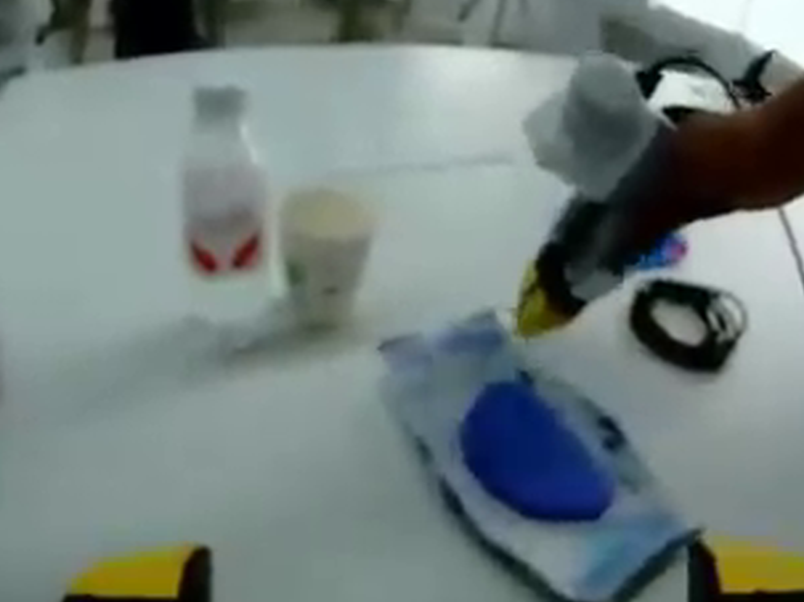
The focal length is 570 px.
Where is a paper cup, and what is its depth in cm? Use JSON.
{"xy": [322, 226], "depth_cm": 35.5}
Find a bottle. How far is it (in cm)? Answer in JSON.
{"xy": [224, 181], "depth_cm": 29.3}
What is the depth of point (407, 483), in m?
0.308
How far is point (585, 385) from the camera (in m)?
0.399
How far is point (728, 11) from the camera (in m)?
2.323
